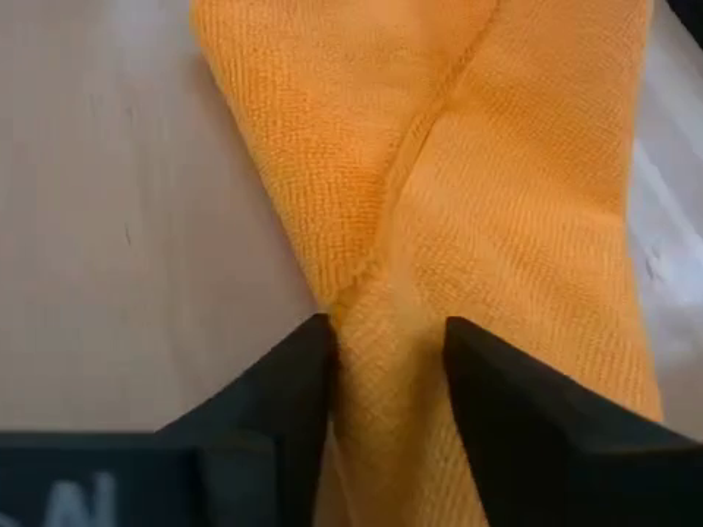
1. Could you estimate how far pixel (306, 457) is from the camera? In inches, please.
I'd estimate 3.2 in.
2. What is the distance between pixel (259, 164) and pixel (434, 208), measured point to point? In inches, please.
Just about 2.0 in.
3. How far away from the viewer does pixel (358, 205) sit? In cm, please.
Its depth is about 12.8 cm.
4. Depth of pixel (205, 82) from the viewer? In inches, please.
Roughly 5.9 in.
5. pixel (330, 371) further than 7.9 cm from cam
yes
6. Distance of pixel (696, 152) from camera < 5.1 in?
no
